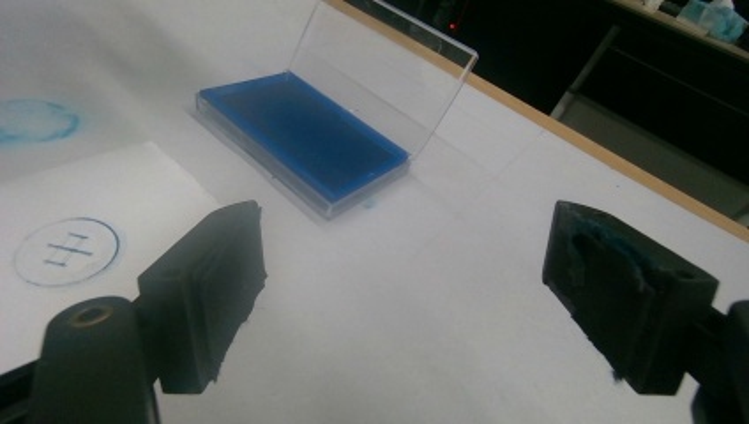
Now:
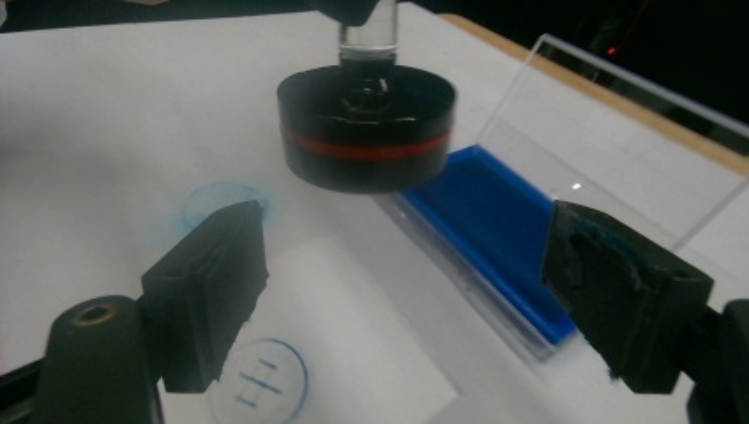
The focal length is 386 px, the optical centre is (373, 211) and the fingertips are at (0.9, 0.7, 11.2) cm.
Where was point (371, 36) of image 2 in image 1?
out of view
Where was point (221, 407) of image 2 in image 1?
[28, 268]
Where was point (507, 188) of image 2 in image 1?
[313, 103]
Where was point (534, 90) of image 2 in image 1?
[332, 25]
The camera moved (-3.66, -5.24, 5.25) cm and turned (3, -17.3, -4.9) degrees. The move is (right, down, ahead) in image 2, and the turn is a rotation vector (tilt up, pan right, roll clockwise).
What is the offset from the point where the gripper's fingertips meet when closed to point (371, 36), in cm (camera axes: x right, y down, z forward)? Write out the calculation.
Match in image 1: out of view, so can't triangulate
Depth by eye ~ 10.5 cm
Right of the camera = (x - centre x) * depth / focal length = (371 - 373) * 10.5 / 386 = -0.1 cm
Down from the camera = (y - centre y) * depth / focal length = (36 - 211) * 10.5 / 386 = -4.8 cm
Offset = (right, down, depth) - fingertips = (-0.1, -4.8, 10.5) - (0.9, 0.7, 11.2) = (-1.0, -5.5, -0.7) cm
Is that point where the fingertips would close? no
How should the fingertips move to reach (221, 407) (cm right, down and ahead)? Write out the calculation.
Match in image 1: (28, 268)
Lens distortion: small
Corrected for the turn = (28, 268) rotated by (-3, 17.3, 4.9) degrees = (192, 256)
Parallax in y = 256 - 407 = -151 px
Pixels from centre = 256 - 211 = 45 px
Depth = (focal length * move down - pixels from centre * move ahead) / parallax = (386 * (-5.24) - 45 * 5.25) / (-151) = (-2022.64 - 236.25) / (-151) = -2258.89 / (-151) = 15.0 cm
Right of the camera = (x - centre x) * depth / focal length = (221 - 373) * 15.0 / 386 = -5.9 cm
Down from the camera = (y - centre y) * depth / focal length = (407 - 211) * 15.0 / 386 = 7.6 cm
Offset = (right, down, depth) - fingertips = (-5.9, 7.6, 15.0) - (0.9, 0.7, 11.2) = (-6.8, 6.9, 3.8) cm
Is that point where the fingertips would close? no
